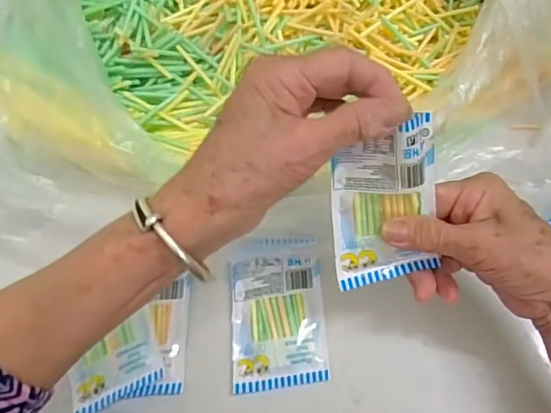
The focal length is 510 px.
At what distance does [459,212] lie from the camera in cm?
29.0

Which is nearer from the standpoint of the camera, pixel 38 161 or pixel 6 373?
pixel 6 373

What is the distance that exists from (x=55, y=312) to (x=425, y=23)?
1.155 ft

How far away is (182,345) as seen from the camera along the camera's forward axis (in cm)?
39.4

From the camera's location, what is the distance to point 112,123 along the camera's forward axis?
410 mm

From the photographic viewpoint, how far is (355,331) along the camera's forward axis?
0.375 metres

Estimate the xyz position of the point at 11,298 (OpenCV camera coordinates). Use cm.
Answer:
(-11.0, 3.8, 25.5)

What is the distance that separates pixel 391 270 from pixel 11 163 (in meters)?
0.303

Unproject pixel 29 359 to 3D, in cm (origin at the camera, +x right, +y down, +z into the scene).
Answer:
(-10.2, 6.5, 25.6)

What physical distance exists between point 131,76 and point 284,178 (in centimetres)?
25.8

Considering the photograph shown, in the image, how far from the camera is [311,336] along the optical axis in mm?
376

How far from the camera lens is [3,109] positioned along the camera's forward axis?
433mm

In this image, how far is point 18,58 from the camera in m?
0.429

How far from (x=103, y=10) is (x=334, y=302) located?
12.80 inches

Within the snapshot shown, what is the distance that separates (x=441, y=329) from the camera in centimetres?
36.7

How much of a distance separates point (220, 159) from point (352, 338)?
7.66 inches

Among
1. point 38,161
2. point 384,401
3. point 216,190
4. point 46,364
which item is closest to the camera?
point 216,190

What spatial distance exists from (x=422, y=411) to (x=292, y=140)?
0.717ft

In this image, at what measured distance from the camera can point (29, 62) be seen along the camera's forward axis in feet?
1.404

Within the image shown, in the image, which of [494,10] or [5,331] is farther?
[494,10]

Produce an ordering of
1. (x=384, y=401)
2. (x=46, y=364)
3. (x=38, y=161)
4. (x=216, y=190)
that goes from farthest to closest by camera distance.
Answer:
(x=38, y=161) → (x=384, y=401) → (x=46, y=364) → (x=216, y=190)

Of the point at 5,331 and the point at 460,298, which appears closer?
the point at 5,331

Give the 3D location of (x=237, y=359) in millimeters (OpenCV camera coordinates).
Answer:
(-23, 106, 383)
